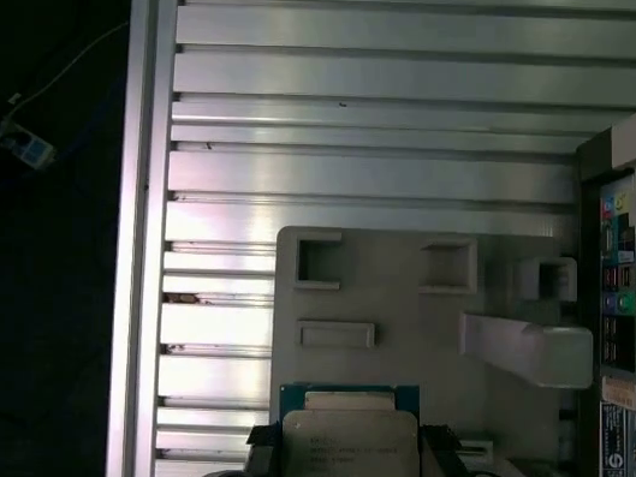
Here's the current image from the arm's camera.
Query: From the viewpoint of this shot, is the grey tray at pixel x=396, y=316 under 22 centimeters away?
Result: no
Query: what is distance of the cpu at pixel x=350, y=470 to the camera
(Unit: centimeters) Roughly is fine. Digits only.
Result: 14
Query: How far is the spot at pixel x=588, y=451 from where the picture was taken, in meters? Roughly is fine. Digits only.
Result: 0.34
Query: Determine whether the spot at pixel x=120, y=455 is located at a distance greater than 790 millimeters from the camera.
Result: no
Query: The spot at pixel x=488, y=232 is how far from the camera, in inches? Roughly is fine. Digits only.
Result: 14
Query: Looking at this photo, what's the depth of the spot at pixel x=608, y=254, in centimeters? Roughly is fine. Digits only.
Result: 33
